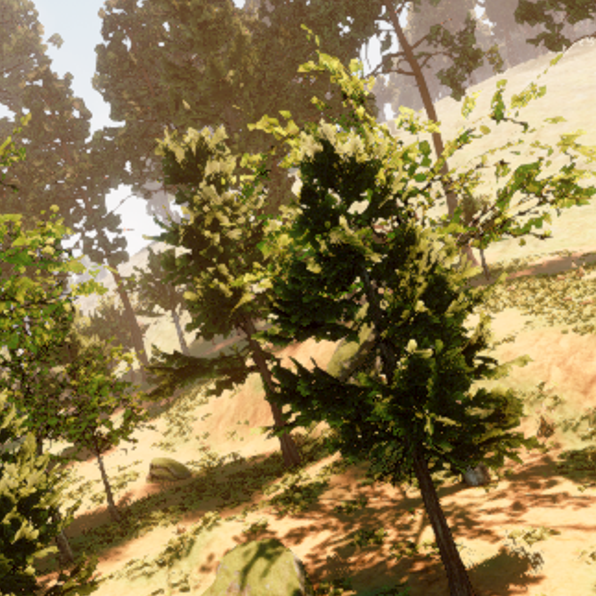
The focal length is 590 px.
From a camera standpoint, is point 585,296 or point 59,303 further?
point 585,296

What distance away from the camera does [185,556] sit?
15.3 meters

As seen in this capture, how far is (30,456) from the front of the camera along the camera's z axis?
40.0 ft

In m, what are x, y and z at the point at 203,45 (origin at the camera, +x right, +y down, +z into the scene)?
(-6.84, -18.35, 41.39)

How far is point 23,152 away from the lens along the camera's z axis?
59.3ft

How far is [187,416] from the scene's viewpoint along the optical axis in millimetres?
32682

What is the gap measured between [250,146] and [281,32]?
30.7 feet

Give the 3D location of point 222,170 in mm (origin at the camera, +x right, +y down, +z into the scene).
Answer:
(-2968, -5009, 22575)

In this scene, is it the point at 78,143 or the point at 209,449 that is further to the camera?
the point at 78,143

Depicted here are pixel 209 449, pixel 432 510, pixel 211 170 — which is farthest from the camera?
pixel 209 449

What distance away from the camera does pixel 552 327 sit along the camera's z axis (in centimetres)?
2100

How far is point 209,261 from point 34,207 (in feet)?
104

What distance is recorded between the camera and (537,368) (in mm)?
19623

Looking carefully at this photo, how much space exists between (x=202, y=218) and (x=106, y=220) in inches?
1132

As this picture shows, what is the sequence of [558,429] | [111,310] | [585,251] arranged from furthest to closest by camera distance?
[111,310] → [585,251] → [558,429]

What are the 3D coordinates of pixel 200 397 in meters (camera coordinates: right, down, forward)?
(-5.74, 5.66, 34.56)

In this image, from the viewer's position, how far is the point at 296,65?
1525 inches

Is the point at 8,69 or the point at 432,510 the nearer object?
the point at 432,510

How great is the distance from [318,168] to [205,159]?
14.5m

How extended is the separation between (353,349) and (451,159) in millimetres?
51787

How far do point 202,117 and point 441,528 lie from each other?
36091 millimetres

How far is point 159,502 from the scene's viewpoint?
72.8ft

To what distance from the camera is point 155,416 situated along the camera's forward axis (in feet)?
116
